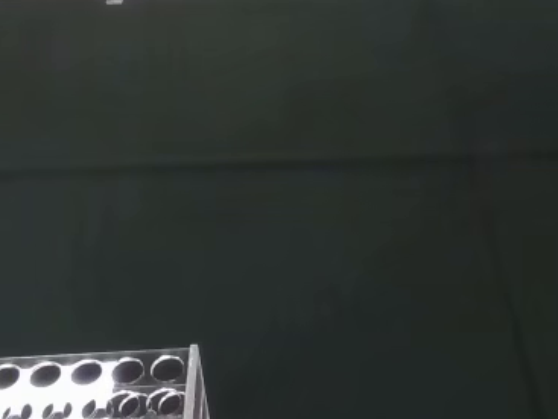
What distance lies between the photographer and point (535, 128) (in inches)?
32.71

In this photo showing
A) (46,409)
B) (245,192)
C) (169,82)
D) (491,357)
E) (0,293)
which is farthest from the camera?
(169,82)

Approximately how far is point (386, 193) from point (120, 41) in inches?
14.17

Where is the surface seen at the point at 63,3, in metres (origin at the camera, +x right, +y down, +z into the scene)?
(-0.236, -0.226, 1.035)

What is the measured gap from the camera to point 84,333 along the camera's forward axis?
0.666 m

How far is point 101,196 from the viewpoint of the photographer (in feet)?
2.556

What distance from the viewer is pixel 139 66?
3.059ft

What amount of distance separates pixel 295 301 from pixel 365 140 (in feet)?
0.673

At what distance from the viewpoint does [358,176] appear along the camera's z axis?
31.00 inches

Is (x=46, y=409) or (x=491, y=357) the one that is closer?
(x=46, y=409)

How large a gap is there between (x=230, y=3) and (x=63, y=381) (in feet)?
1.893

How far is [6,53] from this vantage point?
3.144 ft

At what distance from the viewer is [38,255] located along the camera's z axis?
0.728 meters

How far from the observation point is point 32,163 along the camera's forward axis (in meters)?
0.818

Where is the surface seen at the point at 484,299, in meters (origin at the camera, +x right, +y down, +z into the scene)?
(0.150, 0.067, 0.675)

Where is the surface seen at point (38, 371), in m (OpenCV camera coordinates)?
(-0.142, 0.096, 0.558)

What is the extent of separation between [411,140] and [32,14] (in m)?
0.453

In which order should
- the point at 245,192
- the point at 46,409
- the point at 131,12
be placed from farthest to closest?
the point at 131,12 → the point at 245,192 → the point at 46,409

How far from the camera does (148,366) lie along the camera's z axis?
1.841 ft

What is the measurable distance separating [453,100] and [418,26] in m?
0.140

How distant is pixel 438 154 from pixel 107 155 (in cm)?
29.0

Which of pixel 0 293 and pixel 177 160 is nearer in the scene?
pixel 0 293
